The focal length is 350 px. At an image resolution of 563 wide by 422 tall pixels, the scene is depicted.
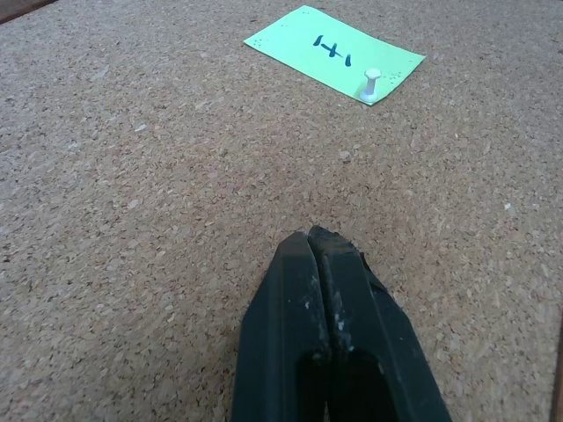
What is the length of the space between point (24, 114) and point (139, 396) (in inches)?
4.56

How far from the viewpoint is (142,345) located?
0.09 metres

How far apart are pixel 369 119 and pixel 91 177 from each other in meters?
0.11

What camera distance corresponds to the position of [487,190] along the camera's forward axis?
0.398ft

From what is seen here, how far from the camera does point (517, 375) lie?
87 mm

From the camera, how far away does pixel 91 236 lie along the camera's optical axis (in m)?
0.10

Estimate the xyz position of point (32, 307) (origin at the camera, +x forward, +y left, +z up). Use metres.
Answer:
(0.091, 0.066, -0.025)

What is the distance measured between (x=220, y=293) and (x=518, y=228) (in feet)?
0.32

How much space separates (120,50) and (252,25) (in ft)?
0.21

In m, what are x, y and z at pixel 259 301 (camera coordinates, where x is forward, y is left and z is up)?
(0.075, 0.005, -0.019)

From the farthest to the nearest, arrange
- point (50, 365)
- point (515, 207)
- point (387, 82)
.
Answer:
point (387, 82) > point (515, 207) > point (50, 365)

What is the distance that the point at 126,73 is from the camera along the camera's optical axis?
0.15 metres

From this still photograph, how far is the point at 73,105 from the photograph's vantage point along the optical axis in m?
0.14

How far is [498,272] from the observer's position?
0.10m

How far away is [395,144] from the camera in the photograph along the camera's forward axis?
13.2 centimetres

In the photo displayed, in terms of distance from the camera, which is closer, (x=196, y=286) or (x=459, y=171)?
(x=196, y=286)

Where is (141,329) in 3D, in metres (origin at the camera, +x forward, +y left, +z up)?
(0.089, 0.036, -0.030)

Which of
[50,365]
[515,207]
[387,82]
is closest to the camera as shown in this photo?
[50,365]

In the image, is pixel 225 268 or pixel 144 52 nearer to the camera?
pixel 225 268

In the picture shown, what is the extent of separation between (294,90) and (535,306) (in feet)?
0.38

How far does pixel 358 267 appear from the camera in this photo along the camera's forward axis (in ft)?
0.25

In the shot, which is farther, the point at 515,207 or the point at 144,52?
the point at 144,52
